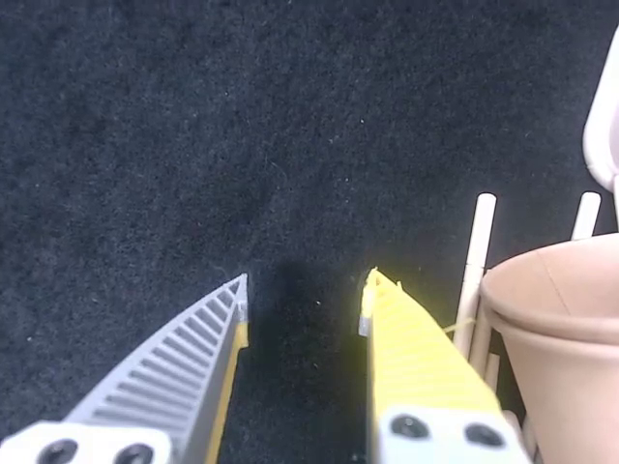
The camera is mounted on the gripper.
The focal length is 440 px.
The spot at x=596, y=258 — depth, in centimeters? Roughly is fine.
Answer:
14
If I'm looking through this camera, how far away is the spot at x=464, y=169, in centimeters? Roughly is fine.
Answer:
16
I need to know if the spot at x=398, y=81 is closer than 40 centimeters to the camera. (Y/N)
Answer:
Y
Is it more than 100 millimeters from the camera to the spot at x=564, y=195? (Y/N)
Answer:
Y
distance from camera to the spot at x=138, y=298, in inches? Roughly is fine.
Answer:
6
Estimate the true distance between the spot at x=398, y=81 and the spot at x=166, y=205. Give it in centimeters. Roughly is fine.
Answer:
9
